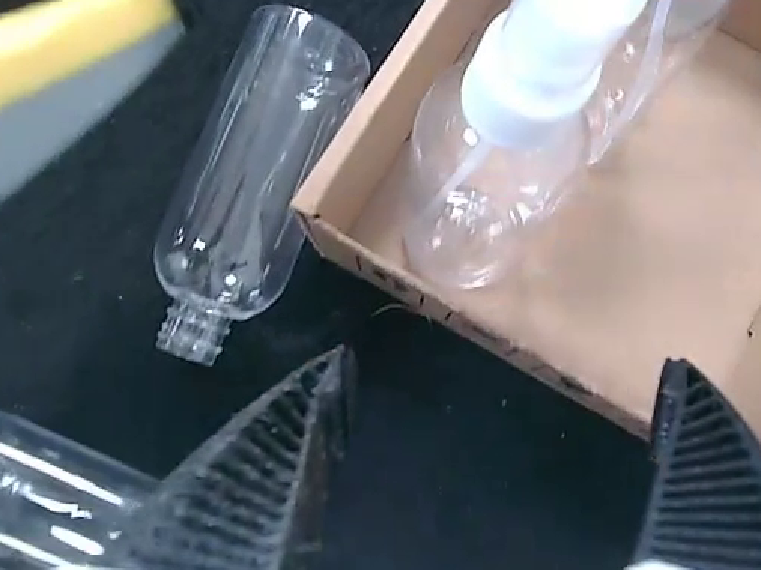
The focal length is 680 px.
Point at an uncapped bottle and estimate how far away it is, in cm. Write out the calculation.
Pixel: (253, 178)
Edges: (182, 359), (319, 15)
Size in the image = sqrt((319 - 182)^2 + (359 - 15)^2) = 370 px
True size: about 11.5 cm
Depth = focal length * true size / size in the image = 680 * 11.5 / 370 = 21.1 cm
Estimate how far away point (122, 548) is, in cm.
7.7
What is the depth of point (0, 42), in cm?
9.7
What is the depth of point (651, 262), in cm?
24.1
